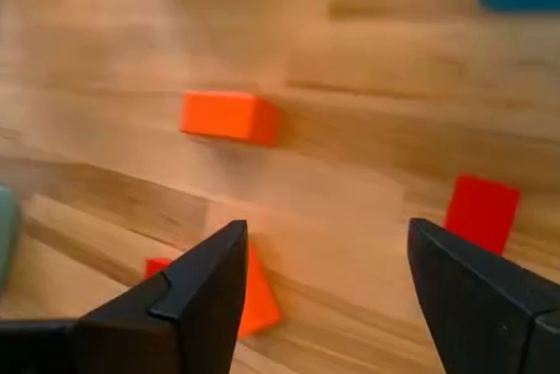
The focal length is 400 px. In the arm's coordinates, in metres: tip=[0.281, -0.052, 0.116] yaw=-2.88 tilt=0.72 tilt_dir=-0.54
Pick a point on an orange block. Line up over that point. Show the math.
Orange block: pixel (235, 116)
Where the gripper would land: (439, 228)
Gap right in the image ~ -0.115 m
Gap up in the image ~ 0.070 m
Image right, in the arm's axes = (cos(yaw), sin(yaw)) = (cos(-2.88), sin(-2.88)) = (-0.966, -0.259)
Image up, in the arm's axes = (-sin(yaw), cos(yaw)) = (0.259, -0.966)
Move = gap right * image right + gap up * image up = -0.115 * (-0.966, -0.259) + 0.070 * (0.259, -0.966) = (0.129, -0.038) m
Goal = tip + move = (0.281, -0.052) + (0.129, -0.038) = (0.410, -0.090) m
Distance to move = sqrt(0.129**2 + (-0.038)**2) = 0.134 m
Already lined up (within 0.02 m)? 0.134 >= 0.02, so no
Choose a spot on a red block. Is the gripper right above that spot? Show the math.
Red block: pixel (481, 210)
Where the gripper would land: (439, 228)
Gap right in the image ~ 0.021 m
Gap up in the image ~ 0.009 m
Image right, in the arm's axes = (cos(yaw), sin(yaw)) = (cos(-2.88), sin(-2.88)) = (-0.966, -0.259)
Image up, in the arm's axes = (-sin(yaw), cos(yaw)) = (0.259, -0.966)
Move = gap right * image right + gap up * image up = 0.021 * (-0.966, -0.259) + 0.009 * (0.259, -0.966) = (-0.018, -0.014) m
Goal = tip + move = (0.281, -0.052) + (-0.018, -0.014) = (0.263, -0.066) m
Distance to move = sqrt((-0.018)**2 + (-0.014)**2) = 0.023 m
Lined up (within 0.02 m)? 0.023 >= 0.02, so no
